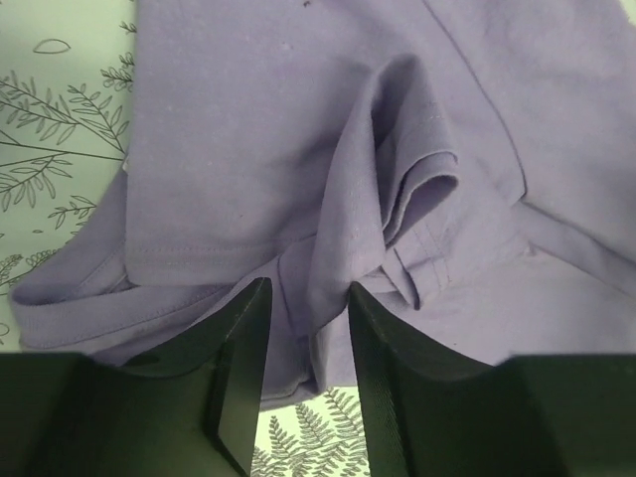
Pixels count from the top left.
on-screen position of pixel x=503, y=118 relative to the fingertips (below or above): above
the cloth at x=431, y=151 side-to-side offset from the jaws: right by 4.1 centimetres
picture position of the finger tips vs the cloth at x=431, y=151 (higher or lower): lower
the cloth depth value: 12.7 centimetres
